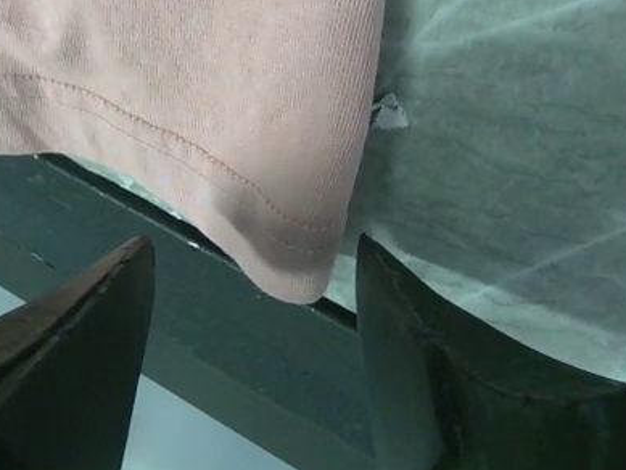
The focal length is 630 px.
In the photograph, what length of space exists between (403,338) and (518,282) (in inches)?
2.56

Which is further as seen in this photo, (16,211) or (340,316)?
(16,211)

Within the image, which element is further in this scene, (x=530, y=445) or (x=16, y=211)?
(x=16, y=211)

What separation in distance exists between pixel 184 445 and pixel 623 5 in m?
0.305

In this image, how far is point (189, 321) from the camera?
23.6 centimetres

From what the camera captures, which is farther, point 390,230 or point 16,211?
point 16,211

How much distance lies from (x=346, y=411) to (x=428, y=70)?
140mm

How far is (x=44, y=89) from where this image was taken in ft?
0.537

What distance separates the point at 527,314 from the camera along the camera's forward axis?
0.499 ft

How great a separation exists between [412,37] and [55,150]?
0.113 metres

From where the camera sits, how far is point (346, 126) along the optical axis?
0.127m

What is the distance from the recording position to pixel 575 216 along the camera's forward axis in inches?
4.96

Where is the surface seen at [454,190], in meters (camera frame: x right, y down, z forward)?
(0.030, -0.010, 0.135)

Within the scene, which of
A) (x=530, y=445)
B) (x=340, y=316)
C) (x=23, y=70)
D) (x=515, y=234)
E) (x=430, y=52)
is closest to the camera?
(x=530, y=445)

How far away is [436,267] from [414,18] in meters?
0.065

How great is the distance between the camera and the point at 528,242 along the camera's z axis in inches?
5.35

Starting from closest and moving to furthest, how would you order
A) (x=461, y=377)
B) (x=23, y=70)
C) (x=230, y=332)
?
(x=461, y=377) < (x=23, y=70) < (x=230, y=332)

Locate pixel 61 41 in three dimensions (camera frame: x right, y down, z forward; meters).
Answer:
(-0.064, -0.049, 0.154)

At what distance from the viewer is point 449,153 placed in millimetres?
129

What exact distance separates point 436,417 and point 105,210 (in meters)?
0.166

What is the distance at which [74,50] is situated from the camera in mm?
155

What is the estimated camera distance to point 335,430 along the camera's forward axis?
0.782 ft

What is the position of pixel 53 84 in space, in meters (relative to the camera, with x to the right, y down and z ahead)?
(-0.069, -0.040, 0.162)
